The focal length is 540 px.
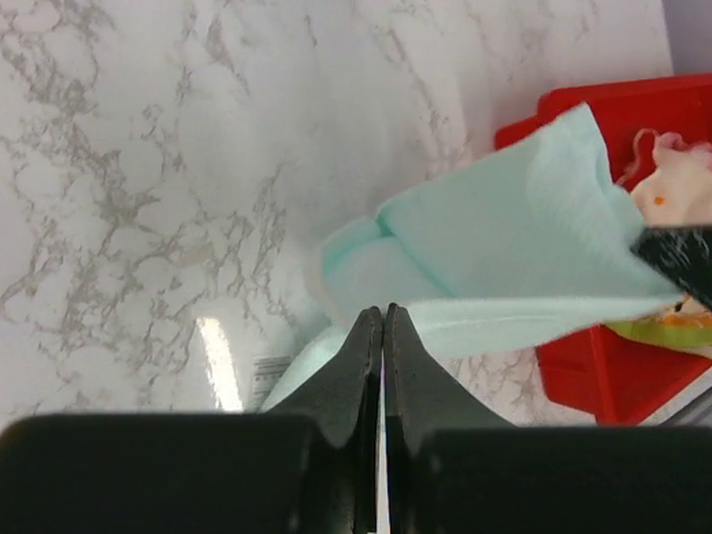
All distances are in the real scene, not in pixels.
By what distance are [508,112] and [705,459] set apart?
19.53 inches

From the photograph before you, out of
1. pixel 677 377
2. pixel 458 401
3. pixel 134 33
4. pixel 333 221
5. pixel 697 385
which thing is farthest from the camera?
pixel 697 385

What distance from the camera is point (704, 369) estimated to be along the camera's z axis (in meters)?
0.511

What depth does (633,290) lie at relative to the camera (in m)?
0.198

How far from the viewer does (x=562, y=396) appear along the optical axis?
474 millimetres

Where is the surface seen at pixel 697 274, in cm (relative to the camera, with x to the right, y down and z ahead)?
(13.6, 0.3, 20.5)

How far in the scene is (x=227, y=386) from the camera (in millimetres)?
347

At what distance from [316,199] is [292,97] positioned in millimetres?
72

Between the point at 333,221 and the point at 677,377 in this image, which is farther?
the point at 677,377

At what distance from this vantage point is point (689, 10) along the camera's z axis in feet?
2.214

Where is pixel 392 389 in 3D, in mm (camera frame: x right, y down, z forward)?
(6, 21, 91)

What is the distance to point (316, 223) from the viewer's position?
38.2cm

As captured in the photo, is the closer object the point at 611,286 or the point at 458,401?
the point at 458,401

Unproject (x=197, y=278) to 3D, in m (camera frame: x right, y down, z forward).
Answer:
(-0.097, 0.007, 0.339)

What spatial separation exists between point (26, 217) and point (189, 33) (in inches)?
5.79

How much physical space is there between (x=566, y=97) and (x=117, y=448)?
44.0 cm

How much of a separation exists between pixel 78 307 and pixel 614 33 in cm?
59.9

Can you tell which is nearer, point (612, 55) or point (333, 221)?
point (333, 221)

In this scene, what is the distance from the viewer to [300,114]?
37.8 centimetres

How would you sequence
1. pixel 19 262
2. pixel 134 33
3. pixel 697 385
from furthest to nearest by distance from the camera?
pixel 697 385 > pixel 134 33 > pixel 19 262

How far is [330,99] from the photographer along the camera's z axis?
1.281 feet

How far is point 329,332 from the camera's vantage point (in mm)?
376

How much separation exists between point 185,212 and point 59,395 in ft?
0.400
